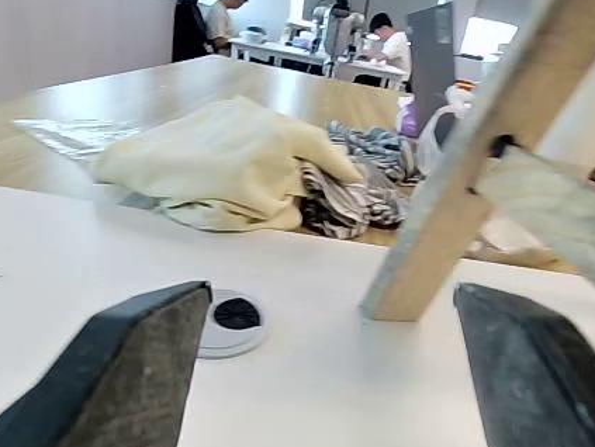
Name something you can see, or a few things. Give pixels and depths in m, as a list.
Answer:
- stool leg [477,165]: 0.211 m

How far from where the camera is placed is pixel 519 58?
185mm

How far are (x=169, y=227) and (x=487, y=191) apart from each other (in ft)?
0.72

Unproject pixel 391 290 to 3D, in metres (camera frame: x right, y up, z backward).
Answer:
(0.056, -0.040, -0.248)

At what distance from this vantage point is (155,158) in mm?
347

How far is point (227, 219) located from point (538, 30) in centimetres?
22.8

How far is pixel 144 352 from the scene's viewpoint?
70 millimetres

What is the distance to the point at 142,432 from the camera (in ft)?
0.22

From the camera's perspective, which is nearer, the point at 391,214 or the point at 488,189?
the point at 488,189

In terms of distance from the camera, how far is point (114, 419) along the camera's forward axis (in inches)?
2.39

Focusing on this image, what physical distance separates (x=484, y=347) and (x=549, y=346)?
0.060ft

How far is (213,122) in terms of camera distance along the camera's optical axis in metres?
0.38

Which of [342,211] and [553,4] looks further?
[342,211]

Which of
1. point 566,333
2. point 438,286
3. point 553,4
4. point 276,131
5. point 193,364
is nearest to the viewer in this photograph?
point 566,333

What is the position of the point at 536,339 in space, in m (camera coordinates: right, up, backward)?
(0.037, -0.018, -0.064)

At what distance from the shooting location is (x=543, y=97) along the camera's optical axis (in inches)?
7.61

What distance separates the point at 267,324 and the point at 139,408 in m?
0.17

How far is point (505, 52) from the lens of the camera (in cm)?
19.3
